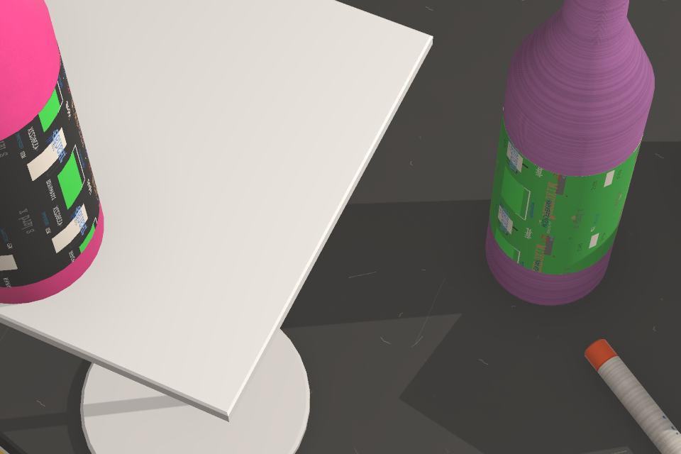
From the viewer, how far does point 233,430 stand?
3.158ft

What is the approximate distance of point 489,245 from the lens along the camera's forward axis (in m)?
1.008

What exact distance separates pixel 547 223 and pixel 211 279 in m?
0.291

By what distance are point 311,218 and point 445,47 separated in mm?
426

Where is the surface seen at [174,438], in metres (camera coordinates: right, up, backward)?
(-0.096, -0.122, -0.961)

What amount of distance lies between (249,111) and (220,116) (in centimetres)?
1.3

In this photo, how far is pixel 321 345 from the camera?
99.8cm

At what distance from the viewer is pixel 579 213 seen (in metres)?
0.913

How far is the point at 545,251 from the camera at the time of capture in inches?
37.49

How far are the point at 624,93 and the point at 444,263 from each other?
0.728 ft

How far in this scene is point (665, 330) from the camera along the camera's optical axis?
1.000m

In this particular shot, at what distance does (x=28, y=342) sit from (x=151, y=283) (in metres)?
0.334

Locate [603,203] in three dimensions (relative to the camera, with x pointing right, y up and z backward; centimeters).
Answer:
(14.4, 1.3, -91.1)

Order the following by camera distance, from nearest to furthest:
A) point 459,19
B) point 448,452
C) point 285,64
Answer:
1. point 285,64
2. point 448,452
3. point 459,19

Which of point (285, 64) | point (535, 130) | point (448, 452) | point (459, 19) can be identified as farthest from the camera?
point (459, 19)

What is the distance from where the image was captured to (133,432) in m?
0.963

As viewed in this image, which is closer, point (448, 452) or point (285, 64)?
point (285, 64)

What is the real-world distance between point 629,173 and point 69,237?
36.4 centimetres

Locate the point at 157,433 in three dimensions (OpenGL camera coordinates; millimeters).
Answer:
(-105, -119, -962)

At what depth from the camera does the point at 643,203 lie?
3.424 feet

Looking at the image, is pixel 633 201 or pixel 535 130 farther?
pixel 633 201

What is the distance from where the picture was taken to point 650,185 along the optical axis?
1050 millimetres
